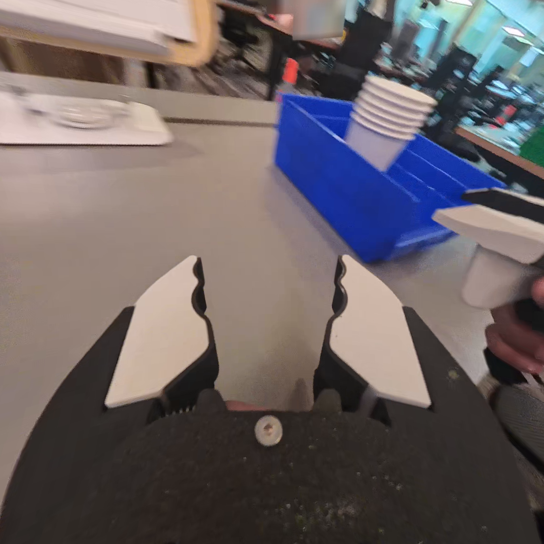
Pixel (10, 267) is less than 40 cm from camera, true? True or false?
True.
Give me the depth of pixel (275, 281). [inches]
Roughly 9.6 in.
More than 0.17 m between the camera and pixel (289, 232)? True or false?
True.
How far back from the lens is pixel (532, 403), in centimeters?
Roughly 26.7 cm.
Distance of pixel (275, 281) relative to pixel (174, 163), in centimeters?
Roughly 25.0 cm.
